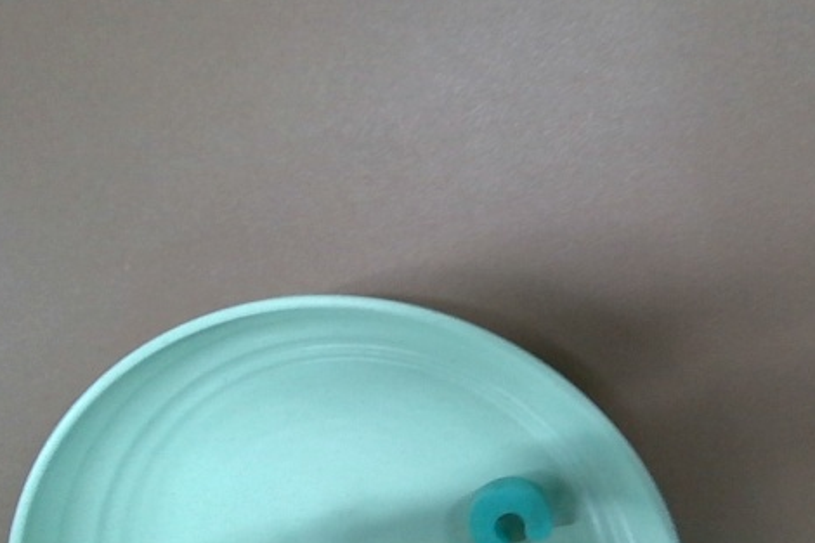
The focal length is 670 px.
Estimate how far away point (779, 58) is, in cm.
18.3
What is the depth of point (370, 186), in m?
0.194
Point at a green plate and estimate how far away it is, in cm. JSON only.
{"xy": [182, 458], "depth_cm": 20.4}
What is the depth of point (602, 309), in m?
0.197
